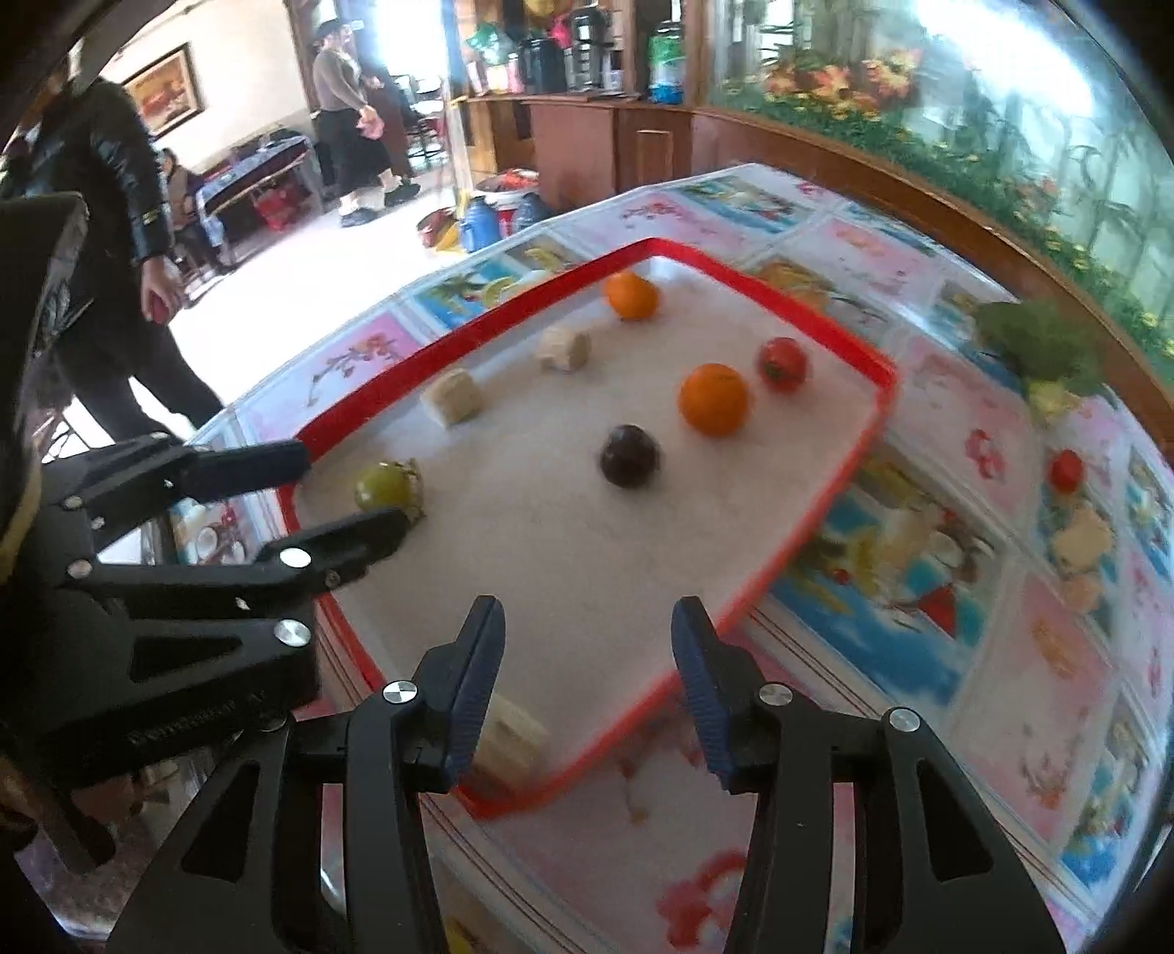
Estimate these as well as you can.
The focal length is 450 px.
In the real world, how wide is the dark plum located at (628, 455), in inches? Side to side, the width of the dark plum located at (628, 455) is about 1.0 inches.
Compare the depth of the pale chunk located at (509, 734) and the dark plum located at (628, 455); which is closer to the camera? Measured from the camera, the closer of the pale chunk located at (509, 734) and the dark plum located at (628, 455) is the pale chunk.
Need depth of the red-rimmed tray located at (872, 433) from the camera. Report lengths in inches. The distance between the lens and the red-rimmed tray located at (872, 433) is 7.2 inches.
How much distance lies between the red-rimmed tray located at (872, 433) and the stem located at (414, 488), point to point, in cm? Taking depth into account, the red-rimmed tray located at (872, 433) and the stem located at (414, 488) are 21.6 centimetres apart.
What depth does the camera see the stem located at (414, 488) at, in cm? The stem located at (414, 488) sits 19.5 centimetres from the camera.
